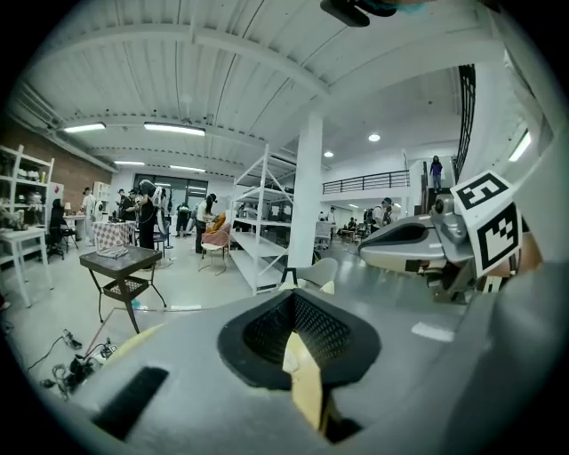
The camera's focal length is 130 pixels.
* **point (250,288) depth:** 1.95 meters
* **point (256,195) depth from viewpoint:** 2.03 meters
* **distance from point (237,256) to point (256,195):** 1.61 meters
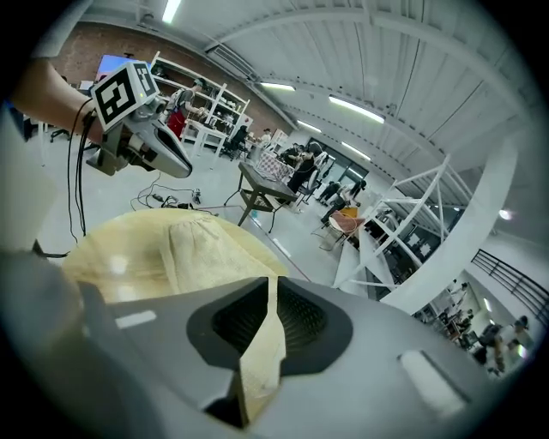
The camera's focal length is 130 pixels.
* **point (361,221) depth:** 2.72 meters
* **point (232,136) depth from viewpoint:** 3.98 meters
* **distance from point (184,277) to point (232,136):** 4.83 meters
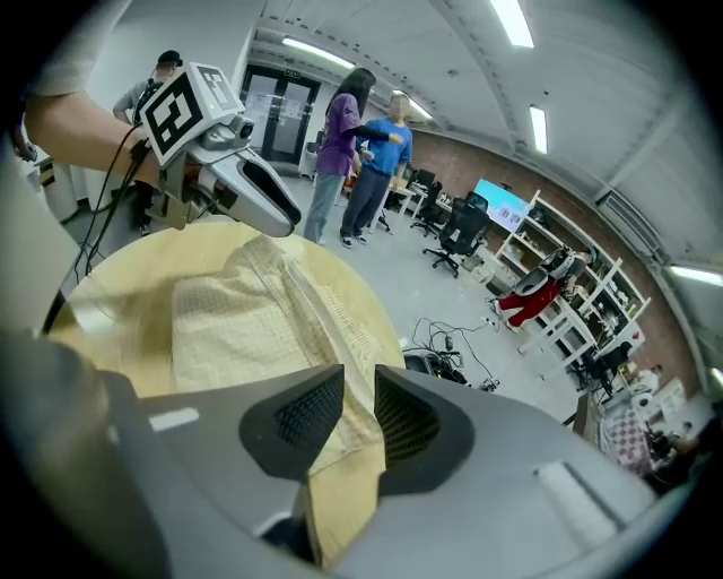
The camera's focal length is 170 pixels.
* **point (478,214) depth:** 1.76 meters
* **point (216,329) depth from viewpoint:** 0.17 meters
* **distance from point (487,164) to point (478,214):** 2.97 meters
